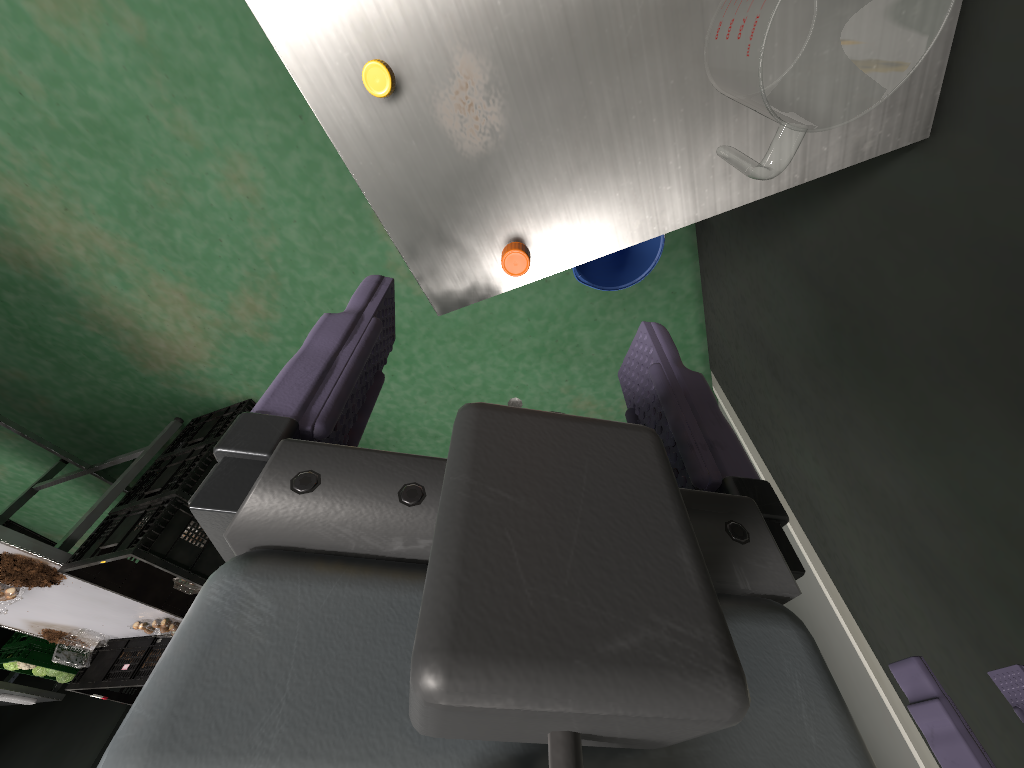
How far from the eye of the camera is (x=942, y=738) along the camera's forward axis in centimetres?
30.3

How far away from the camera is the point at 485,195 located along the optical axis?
47.9 centimetres

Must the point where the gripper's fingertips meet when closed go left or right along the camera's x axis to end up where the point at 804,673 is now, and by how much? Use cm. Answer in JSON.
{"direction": "right", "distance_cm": 4.1}

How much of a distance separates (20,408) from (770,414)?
3523 millimetres

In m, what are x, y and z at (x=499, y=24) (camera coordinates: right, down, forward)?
(-0.012, -0.348, 0.377)

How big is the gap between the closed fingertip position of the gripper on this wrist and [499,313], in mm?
1502

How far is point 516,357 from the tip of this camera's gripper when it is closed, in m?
1.629

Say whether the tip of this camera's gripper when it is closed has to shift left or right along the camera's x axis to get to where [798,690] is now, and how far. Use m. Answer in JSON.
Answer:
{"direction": "right", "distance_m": 0.039}

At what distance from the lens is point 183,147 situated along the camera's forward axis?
1.254 meters

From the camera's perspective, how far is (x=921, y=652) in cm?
74.9

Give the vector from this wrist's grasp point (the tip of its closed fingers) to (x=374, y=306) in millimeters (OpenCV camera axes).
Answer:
(-46, -3, -30)

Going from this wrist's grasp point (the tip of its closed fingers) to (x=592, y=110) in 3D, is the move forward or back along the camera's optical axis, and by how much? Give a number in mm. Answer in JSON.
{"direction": "forward", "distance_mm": 264}

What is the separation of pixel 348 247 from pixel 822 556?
1834 millimetres

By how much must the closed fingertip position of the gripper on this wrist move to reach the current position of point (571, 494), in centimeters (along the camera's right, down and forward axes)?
(0.6, 3.5, -10.9)

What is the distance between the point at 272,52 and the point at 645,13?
1.225 metres

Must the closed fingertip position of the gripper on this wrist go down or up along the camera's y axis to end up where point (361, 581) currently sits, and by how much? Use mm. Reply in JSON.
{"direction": "down", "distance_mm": 50}

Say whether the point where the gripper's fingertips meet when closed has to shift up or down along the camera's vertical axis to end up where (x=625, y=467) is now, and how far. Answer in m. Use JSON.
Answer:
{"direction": "down", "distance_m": 0.033}

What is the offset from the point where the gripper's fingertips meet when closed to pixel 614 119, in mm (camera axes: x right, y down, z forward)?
(110, -267, 269)

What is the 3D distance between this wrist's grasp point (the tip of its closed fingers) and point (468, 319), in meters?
1.531

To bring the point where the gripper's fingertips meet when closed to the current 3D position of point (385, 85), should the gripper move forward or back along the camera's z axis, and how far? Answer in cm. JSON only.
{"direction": "forward", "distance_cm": 24.3}
